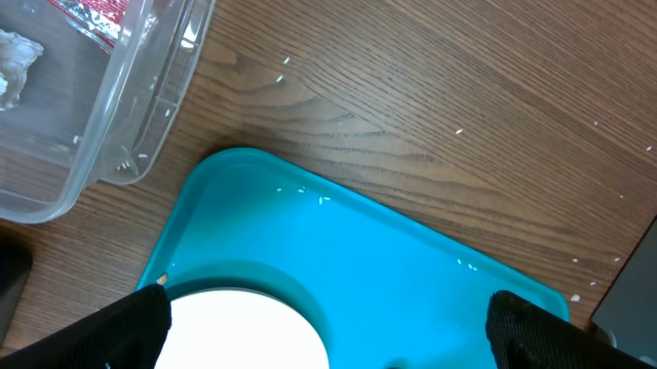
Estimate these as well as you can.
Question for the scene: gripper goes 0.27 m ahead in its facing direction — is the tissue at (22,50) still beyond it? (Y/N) N
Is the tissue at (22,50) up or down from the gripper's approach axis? up
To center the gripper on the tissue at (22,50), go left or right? left
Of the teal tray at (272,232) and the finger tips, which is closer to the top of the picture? the teal tray at (272,232)
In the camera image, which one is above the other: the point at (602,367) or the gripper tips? the gripper tips
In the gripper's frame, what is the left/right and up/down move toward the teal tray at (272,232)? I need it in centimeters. 4.9 cm to the left; 9.0 cm down
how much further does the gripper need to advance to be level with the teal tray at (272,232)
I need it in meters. about 0.169 m
